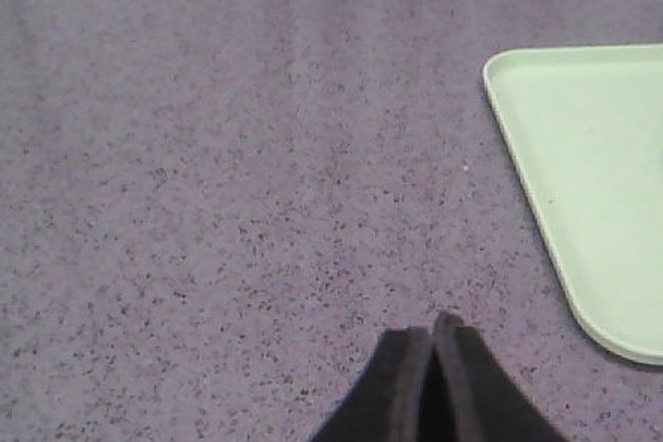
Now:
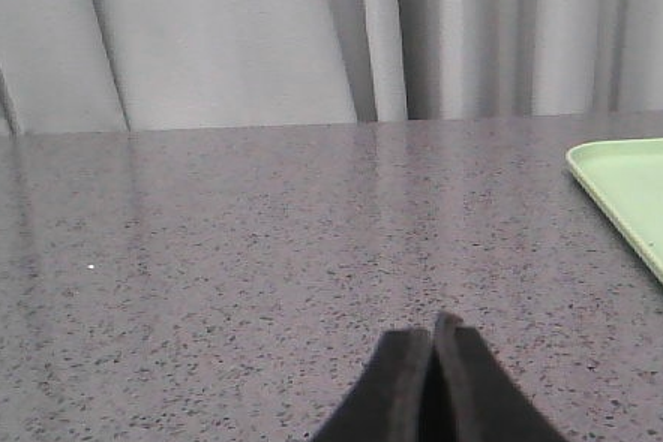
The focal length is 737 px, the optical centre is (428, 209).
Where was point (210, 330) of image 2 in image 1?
[125, 309]
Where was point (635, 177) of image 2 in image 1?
[548, 97]
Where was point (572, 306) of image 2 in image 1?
[470, 282]
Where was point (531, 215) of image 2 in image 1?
[443, 149]
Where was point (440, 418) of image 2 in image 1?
on the gripper
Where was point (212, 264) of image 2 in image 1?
[121, 213]
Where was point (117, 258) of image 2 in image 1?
[20, 200]
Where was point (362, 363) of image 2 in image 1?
[274, 355]
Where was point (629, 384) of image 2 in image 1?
hidden
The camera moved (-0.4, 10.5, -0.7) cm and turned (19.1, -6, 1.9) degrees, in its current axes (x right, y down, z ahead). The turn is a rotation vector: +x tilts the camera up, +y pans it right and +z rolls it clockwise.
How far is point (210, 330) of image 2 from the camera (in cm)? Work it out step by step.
Match in image 1: (125, 309)
Lens distortion: small
Corrected for the turn = (125, 309) rotated by (-19.1, 6, -1.9) degrees = (193, 582)
Disparity in y = 582 - 330 = 252 px
Pixels from centre = 582 - 209 = 373 px
Depth = (focal length × move down - pixels from centre × move ahead) / disparity = (737 × 10.5 - 373 × (-0.7)) / 252 = (7738.5 - (-261.1)) / 252 = 7999.6 / 252 = 31.7 cm
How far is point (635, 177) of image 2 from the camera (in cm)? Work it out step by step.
Match in image 1: (548, 97)
Lens distortion: small
Corrected for the turn = (548, 97) rotated by (-19.1, 6, -1.9) degrees = (631, 340)
Disparity in y = 340 - 177 = 163 px
Pixels from centre = 340 - 209 = 131 px
Depth = (focal length × move down - pixels from centre × move ahead) / disparity = (737 × 10.5 - 131 × (-0.7)) / 163 = (7738.5 - (-91.7)) / 163 = 7830.2 / 163 = 48.0 cm
